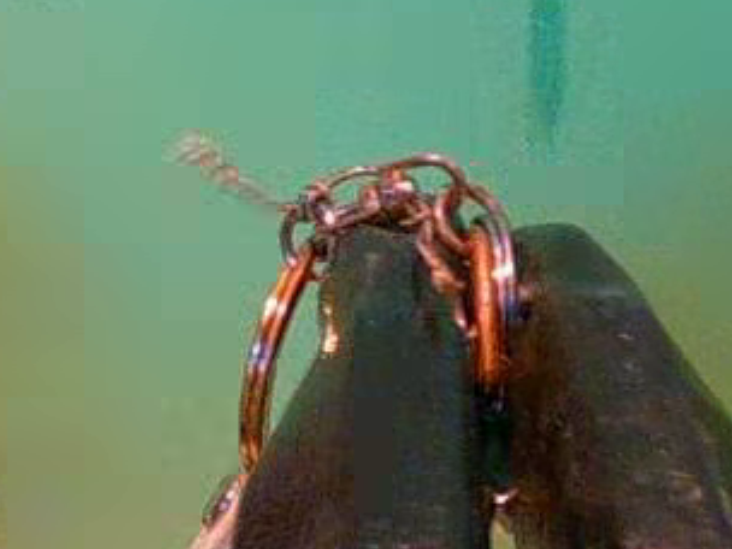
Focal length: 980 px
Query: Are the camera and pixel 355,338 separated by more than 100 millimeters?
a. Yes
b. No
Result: b
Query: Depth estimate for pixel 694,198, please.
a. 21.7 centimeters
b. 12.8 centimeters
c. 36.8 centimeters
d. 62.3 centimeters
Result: b
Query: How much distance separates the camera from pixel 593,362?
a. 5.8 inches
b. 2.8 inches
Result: b
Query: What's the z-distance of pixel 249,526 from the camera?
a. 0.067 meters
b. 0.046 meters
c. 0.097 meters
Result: a
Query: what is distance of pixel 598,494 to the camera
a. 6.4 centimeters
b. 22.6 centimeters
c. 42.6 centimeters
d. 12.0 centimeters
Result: a
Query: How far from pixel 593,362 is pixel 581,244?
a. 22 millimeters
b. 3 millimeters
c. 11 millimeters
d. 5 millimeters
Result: a
